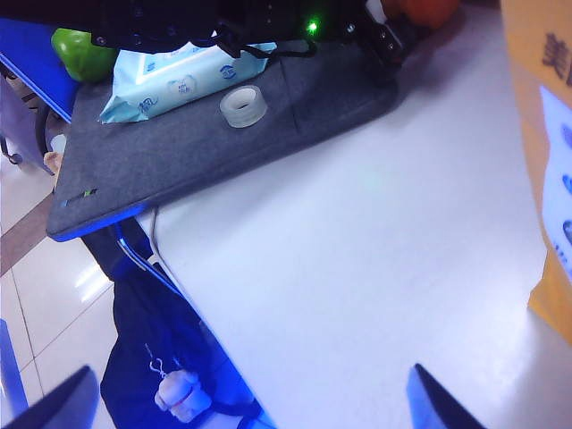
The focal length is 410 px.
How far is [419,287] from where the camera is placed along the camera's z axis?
0.286 meters

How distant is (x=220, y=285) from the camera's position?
35.6 cm

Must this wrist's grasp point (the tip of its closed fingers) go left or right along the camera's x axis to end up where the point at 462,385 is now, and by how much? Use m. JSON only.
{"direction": "right", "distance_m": 0.111}

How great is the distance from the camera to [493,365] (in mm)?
243

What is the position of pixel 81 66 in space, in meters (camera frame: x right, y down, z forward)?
(-0.293, -0.206, 0.573)

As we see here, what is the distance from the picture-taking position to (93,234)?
968 millimetres

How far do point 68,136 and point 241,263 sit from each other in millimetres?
356

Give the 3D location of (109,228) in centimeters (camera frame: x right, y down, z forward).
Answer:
(-40.2, 3.4, 90.3)

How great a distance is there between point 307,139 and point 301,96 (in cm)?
5.6

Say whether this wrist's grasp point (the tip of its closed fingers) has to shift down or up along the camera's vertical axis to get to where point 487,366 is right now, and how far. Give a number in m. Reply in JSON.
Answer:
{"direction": "down", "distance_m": 0.054}

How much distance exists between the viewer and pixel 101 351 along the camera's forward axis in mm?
1526

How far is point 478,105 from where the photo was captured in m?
0.355

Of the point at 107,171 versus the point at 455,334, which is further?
the point at 107,171

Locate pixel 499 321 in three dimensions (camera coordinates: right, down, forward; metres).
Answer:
(0.130, 0.067, 0.255)

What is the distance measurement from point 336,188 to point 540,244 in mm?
163

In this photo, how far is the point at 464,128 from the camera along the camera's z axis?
13.67 inches

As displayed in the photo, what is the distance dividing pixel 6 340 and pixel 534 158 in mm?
518

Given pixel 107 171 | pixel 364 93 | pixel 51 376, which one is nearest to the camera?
pixel 364 93

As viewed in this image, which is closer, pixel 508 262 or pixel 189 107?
pixel 508 262

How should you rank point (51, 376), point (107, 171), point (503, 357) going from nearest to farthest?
point (503, 357), point (107, 171), point (51, 376)

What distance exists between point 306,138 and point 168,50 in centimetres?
15.7

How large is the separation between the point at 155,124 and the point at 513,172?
390 mm

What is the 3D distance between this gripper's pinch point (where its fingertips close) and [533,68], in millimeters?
97

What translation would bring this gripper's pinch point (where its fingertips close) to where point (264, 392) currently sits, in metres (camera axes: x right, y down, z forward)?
(-0.010, 0.090, 0.192)

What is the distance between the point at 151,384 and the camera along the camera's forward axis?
3.398 feet

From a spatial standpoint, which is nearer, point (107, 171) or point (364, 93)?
point (364, 93)

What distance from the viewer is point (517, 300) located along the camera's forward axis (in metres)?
0.257
